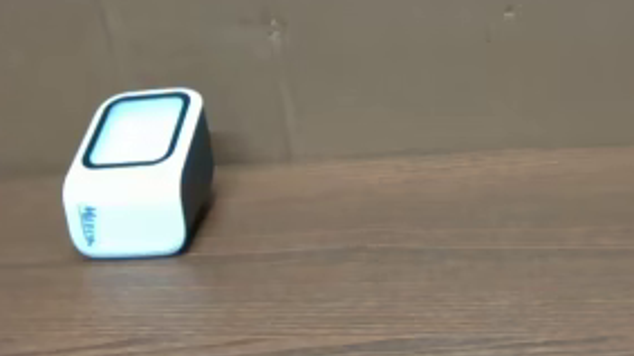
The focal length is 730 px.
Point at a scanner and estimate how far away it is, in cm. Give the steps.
Pixel: (140, 175)
Opposite edges: (68, 173), (213, 173)
Span in pixels = 213 - 68 = 145 px
Real span ≈ 10.8 cm
Depth = focal length * real span / span in pixels = 730 * 10.8 / 145 = 54.4 cm
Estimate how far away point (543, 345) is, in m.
0.388
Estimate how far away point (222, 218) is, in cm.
57.2
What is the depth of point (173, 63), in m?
0.643
